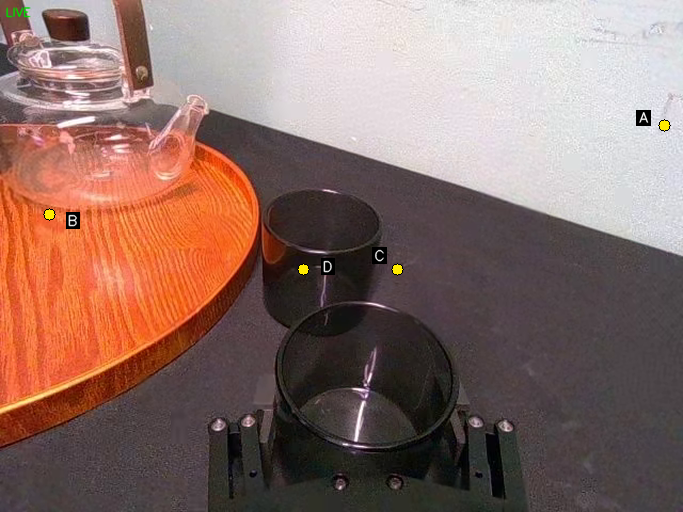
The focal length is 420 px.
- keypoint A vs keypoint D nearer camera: keypoint D
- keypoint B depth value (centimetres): 29.6
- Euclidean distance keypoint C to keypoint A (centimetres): 24.1
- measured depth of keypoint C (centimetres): 29.3
